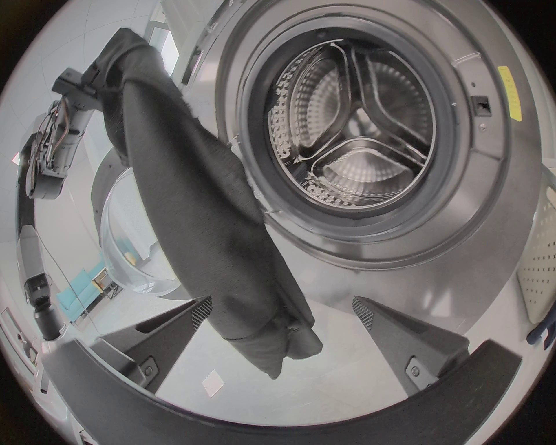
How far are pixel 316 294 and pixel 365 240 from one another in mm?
290

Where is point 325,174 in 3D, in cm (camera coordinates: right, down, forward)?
(17.1, -17.2, 51.7)

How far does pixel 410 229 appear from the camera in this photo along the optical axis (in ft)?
0.53

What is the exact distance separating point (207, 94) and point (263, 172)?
8.45 inches

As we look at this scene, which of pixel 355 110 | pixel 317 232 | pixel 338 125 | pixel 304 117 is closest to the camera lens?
pixel 317 232

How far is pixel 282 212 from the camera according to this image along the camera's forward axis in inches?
12.64

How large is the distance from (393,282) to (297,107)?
566 millimetres

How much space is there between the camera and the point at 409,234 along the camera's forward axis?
167mm

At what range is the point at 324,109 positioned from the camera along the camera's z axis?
38.9cm

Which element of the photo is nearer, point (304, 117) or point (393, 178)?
point (393, 178)

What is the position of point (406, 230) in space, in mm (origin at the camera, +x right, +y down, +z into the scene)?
(174, 11, 167)

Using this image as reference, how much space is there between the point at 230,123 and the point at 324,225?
274 millimetres

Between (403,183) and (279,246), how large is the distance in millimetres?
399

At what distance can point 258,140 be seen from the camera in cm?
27.5

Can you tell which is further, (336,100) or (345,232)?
(336,100)

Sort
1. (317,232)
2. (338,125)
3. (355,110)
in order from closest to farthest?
1. (317,232)
2. (355,110)
3. (338,125)

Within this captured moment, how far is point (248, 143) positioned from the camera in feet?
0.87

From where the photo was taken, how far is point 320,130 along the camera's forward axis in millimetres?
440

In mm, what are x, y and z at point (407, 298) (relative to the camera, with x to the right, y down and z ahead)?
(249, 147, 214)

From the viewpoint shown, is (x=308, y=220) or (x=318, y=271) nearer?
(x=308, y=220)

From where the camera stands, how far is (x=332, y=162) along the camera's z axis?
18.85 inches

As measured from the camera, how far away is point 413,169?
0.32m

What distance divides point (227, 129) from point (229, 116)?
0.03 meters
